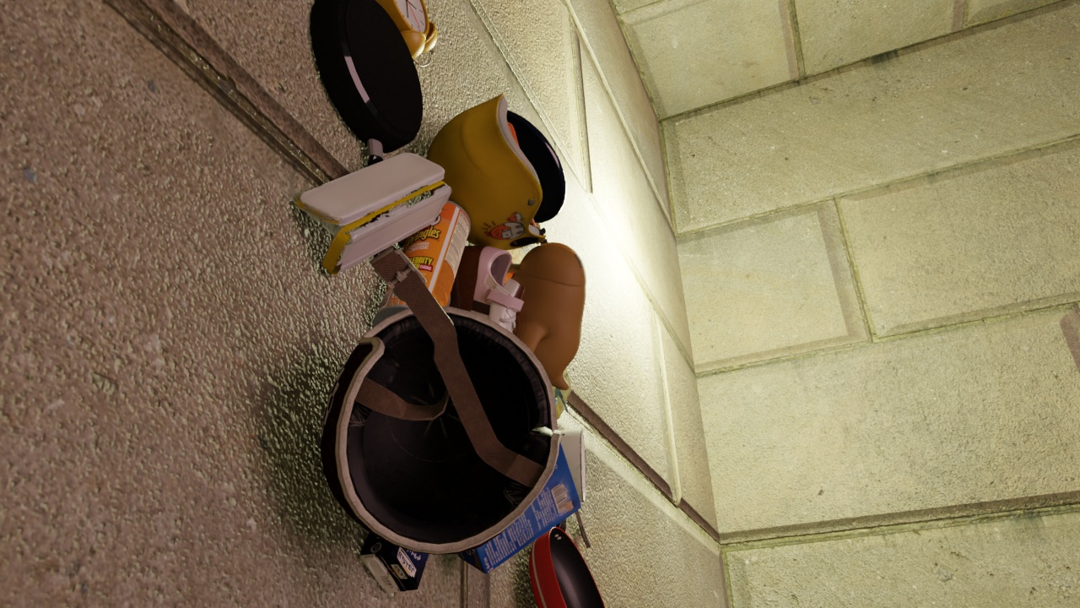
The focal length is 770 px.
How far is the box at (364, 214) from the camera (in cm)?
87.6
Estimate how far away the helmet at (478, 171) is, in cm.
110.7
